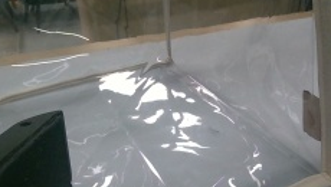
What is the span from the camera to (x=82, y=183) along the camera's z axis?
0.21 metres

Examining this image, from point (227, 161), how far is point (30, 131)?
0.558 feet

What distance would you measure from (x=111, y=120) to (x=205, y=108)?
3.43 inches

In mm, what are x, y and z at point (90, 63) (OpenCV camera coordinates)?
(-93, -36, 403)

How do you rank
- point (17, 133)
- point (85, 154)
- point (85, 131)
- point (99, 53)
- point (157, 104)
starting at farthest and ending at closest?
point (99, 53), point (157, 104), point (85, 131), point (85, 154), point (17, 133)

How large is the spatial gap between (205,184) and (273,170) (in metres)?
0.05

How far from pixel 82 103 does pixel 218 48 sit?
0.22 meters

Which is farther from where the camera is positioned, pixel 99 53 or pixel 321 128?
pixel 99 53

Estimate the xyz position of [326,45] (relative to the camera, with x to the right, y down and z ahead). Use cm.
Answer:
(9.1, -2.7, 17.1)

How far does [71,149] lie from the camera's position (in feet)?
0.82

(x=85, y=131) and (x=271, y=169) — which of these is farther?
(x=85, y=131)

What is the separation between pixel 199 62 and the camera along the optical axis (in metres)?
0.40

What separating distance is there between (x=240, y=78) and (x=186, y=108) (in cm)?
9.4

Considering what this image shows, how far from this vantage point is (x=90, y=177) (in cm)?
22.0

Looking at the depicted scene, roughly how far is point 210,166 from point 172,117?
0.243 ft

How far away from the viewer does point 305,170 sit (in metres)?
0.21

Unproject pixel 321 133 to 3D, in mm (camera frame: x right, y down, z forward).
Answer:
(100, 25, 191)

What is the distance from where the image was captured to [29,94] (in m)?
0.33

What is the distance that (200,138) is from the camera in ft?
0.83

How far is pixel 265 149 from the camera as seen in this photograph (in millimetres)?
236

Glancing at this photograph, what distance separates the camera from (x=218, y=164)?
0.22 meters

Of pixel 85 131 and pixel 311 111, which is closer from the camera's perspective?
pixel 311 111

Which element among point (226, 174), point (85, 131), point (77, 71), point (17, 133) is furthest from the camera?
point (77, 71)
